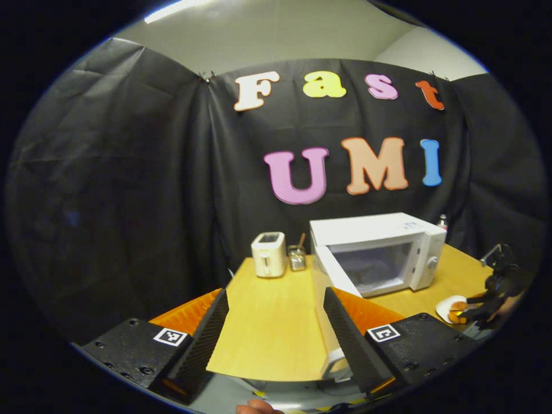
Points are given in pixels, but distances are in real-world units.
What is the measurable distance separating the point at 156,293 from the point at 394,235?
0.77 metres

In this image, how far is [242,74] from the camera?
823mm

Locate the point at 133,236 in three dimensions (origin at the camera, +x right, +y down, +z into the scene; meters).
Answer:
(-0.439, 0.101, 0.434)

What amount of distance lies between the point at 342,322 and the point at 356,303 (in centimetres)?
2.5

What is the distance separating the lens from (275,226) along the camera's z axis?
0.92 meters

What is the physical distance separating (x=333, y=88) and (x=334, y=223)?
2.659 feet

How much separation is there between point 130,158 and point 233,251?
692mm

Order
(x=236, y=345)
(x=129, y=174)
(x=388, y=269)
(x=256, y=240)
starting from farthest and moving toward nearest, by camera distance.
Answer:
(x=256, y=240) > (x=388, y=269) > (x=129, y=174) > (x=236, y=345)

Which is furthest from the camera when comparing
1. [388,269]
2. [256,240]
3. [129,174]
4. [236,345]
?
[256,240]

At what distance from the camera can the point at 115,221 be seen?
1.247 feet

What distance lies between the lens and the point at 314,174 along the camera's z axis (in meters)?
0.84

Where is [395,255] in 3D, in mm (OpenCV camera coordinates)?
(410, 185, 511)

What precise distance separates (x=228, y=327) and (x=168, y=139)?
0.78 m

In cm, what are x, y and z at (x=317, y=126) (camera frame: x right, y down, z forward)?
(20.4, -44.9, 80.5)

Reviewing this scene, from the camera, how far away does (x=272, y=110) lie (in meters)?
0.83

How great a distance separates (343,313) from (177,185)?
732 mm

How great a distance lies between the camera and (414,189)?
30.55 inches

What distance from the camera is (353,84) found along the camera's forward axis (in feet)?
2.39

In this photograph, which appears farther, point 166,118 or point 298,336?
point 166,118

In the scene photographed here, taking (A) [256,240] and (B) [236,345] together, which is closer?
(B) [236,345]

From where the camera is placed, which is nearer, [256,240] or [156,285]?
[156,285]

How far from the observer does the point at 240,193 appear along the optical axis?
0.91m

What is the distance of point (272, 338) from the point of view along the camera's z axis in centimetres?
35.5
